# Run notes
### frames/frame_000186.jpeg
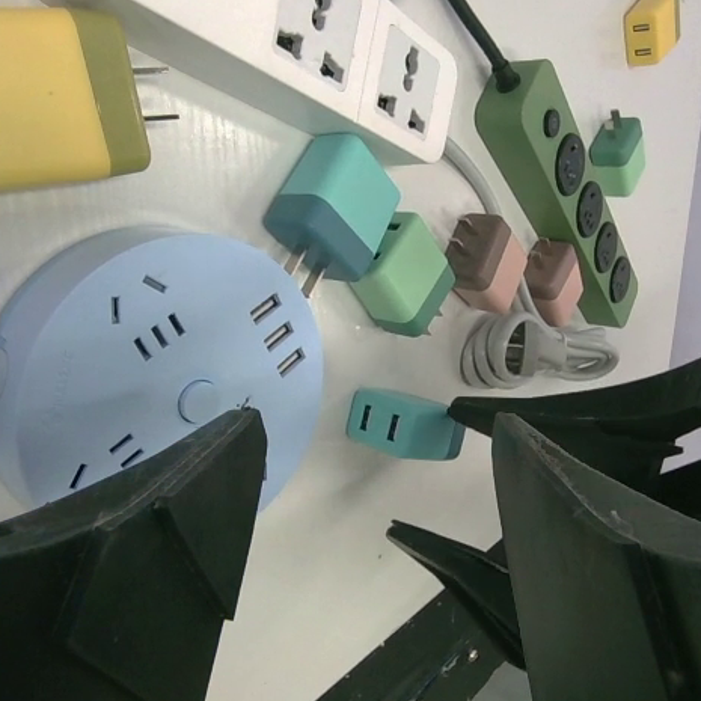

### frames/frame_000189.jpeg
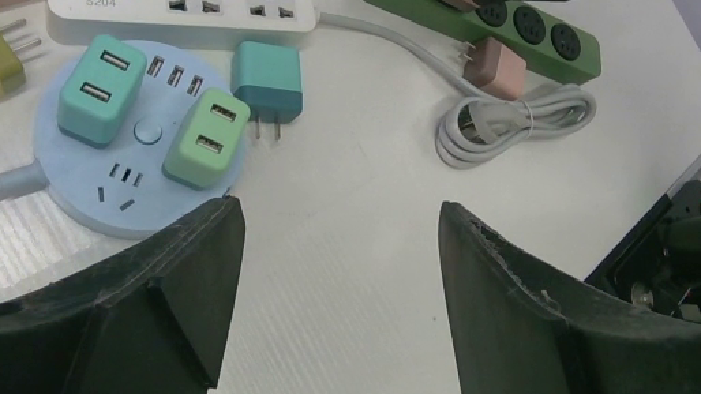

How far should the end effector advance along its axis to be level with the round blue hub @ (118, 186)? Looking down the gripper's axis, the fingertips are behind the round blue hub @ (118, 186) by 72 mm.
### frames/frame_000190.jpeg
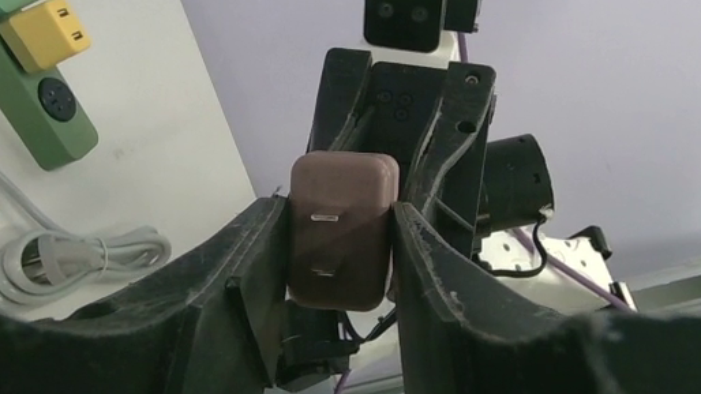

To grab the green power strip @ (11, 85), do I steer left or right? With respect to the fingers, the green power strip @ (11, 85) is located on the left.
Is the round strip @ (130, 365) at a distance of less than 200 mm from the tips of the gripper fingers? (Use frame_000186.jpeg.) Yep
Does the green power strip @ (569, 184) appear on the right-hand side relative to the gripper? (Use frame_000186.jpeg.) Yep
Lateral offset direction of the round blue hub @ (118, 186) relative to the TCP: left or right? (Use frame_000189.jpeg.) The round blue hub @ (118, 186) lies to the gripper's left.
